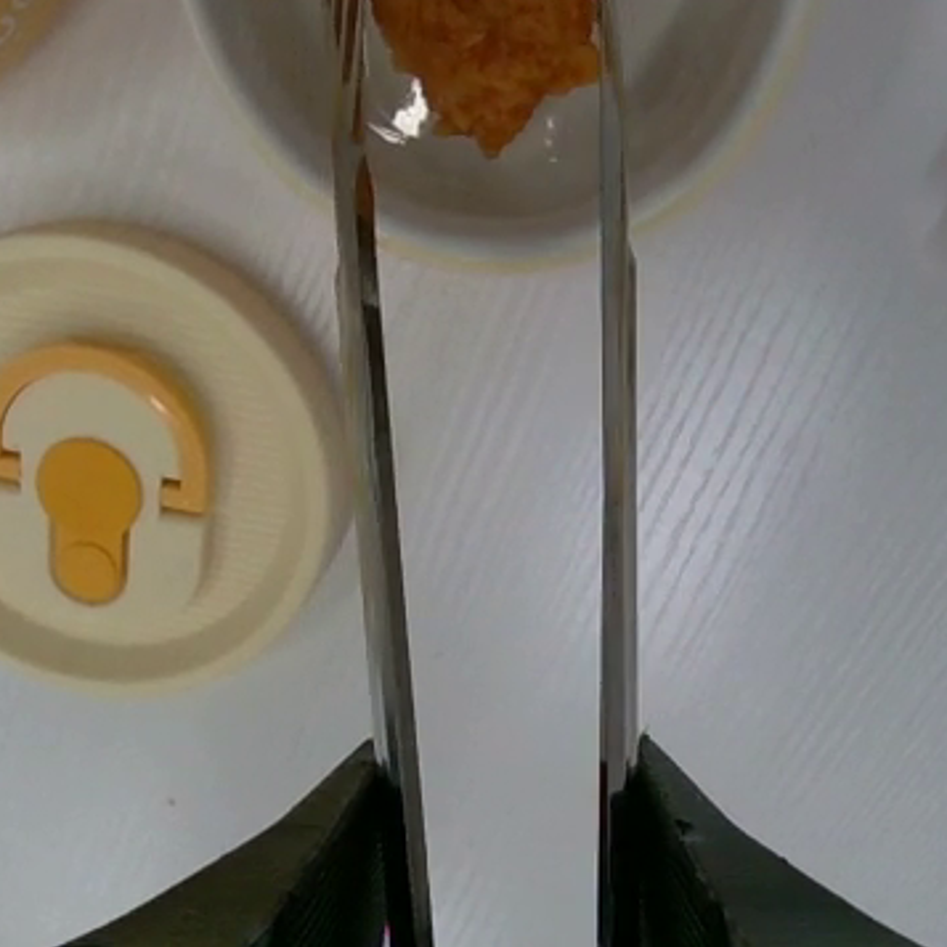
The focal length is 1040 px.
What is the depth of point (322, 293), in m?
0.246
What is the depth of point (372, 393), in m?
0.257
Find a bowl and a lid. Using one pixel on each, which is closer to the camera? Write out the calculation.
Bowl: pixel (712, 38), depth ~ 20.5 cm
Lid: pixel (94, 425), depth ~ 24.3 cm
Compare the depths: 20.5 < 24.3
Closer: bowl
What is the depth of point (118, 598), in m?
0.262
